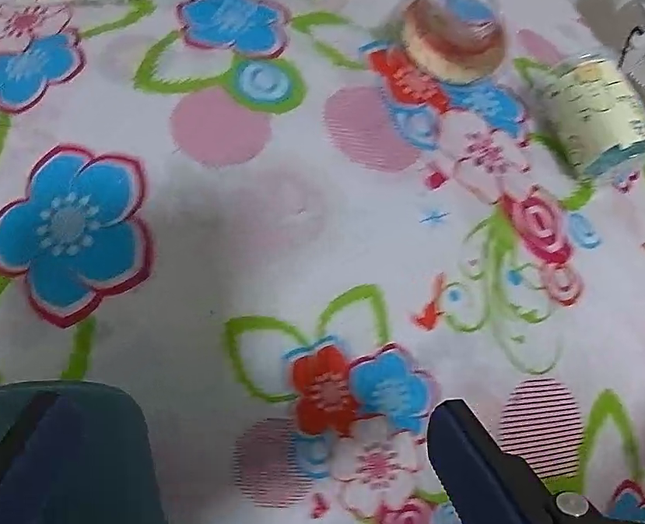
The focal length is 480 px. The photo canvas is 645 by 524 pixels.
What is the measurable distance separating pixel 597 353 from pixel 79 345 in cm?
27.3

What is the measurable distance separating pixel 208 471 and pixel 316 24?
28.2 centimetres

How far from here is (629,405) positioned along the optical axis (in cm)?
23.5

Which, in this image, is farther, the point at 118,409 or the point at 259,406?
the point at 259,406

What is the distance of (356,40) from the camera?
0.996 feet

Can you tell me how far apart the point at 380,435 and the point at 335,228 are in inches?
3.95

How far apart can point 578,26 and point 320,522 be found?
513 millimetres

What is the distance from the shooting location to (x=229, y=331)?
0.662ft

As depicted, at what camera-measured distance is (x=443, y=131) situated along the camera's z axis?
0.927 ft

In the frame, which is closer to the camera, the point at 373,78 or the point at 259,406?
the point at 259,406

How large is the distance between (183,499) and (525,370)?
6.88 inches

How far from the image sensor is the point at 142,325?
0.636 ft

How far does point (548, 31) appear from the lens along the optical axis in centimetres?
38.7

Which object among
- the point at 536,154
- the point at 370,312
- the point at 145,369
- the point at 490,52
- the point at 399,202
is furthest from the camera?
the point at 536,154

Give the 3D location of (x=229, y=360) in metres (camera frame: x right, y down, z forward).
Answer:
(-0.039, 0.042, 0.196)

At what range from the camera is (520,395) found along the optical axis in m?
0.221

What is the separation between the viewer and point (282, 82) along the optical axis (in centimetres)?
27.1

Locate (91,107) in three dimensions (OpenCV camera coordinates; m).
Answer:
(-0.126, -0.087, 0.234)

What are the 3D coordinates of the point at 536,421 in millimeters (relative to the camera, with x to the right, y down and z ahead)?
(112, 79, 218)

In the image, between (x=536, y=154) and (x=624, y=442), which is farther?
(x=536, y=154)

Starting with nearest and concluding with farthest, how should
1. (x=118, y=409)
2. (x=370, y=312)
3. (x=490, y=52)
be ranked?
(x=118, y=409)
(x=370, y=312)
(x=490, y=52)

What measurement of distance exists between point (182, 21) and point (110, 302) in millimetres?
198

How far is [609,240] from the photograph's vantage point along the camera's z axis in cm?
28.4
